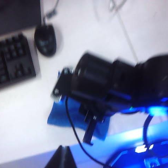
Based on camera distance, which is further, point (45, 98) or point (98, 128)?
point (45, 98)

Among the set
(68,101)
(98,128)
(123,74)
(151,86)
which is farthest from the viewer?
(68,101)

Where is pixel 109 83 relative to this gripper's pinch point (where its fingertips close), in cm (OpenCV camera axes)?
(4.2, -3.9, 9.8)

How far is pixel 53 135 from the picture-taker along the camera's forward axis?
1.323 feet

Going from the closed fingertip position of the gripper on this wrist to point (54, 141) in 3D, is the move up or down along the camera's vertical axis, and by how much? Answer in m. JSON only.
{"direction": "down", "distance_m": 0.107}

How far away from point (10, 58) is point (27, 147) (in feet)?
0.797

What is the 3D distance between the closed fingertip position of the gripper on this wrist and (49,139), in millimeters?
332

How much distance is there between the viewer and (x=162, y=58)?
0.178m

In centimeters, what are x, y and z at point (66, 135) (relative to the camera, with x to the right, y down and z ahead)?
(-4.5, 13.1, 39.9)

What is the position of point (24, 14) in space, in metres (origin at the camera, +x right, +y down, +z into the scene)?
(-0.193, -0.226, 0.512)

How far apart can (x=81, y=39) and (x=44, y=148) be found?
0.318m

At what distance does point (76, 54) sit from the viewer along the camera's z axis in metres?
0.460

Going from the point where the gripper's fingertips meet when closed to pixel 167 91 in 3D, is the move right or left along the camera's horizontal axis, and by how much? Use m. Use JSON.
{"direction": "right", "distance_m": 0.094}

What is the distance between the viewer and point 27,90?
446 millimetres

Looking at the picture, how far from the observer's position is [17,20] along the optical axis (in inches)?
19.99

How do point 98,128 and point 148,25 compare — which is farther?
point 148,25

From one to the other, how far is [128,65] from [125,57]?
251mm

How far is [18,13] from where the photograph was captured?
515mm

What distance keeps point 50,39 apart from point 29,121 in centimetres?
23.3

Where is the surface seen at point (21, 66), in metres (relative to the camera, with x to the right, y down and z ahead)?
(-0.172, -0.048, 0.436)

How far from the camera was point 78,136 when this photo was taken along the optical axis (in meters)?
0.395

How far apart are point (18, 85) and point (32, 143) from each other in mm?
167

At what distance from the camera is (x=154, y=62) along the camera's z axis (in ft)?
0.605

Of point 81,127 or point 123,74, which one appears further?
point 81,127

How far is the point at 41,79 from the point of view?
450 mm

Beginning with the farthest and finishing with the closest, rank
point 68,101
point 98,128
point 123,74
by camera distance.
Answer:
point 68,101, point 98,128, point 123,74

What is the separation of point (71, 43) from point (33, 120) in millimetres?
245
